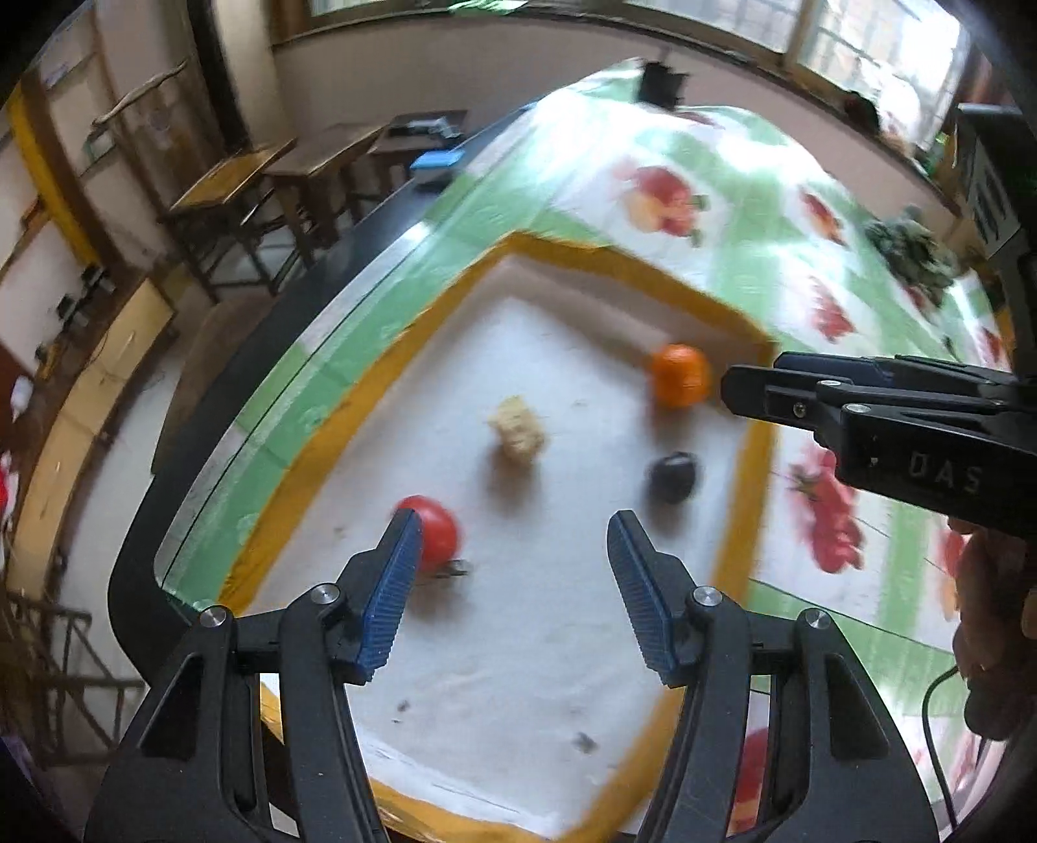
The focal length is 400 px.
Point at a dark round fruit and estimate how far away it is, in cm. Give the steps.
Location: (675, 477)
Endpoints: (673, 452), (673, 506)
Size in pixels = 506 - 452 = 54 px
Physical size ≈ 2.7 cm
Depth = focal length × physical size / size in pixels = 400 × 2.7 / 54 = 20.0 cm
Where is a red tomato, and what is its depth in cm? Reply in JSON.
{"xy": [438, 535], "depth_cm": 16.2}
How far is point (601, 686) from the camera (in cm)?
15.5
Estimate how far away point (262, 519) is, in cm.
14.4
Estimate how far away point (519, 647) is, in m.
0.16
